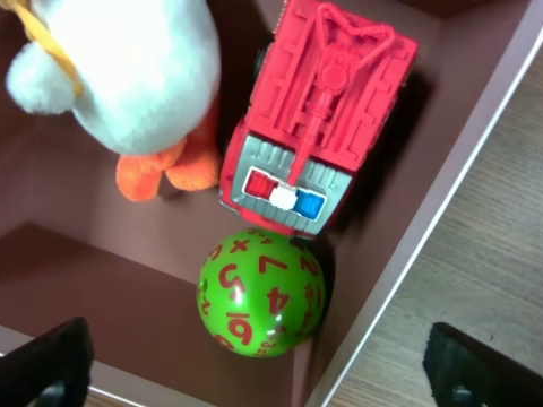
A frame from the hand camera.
In terms of distance to the camera, between the spot at (483, 52) and the spot at (444, 302) the larger belongs to the spot at (444, 302).
In this image, the depth of the spot at (446, 294) is roughly 222mm.
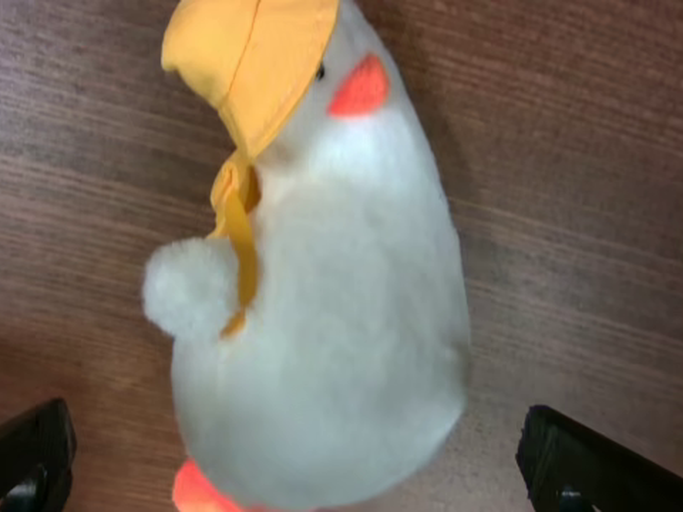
In terms of distance to the camera, between the spot at (649, 125) and the spot at (295, 33) the larger belongs to the spot at (649, 125).
In this image, the depth of the spot at (447, 90) is roughly 151mm.
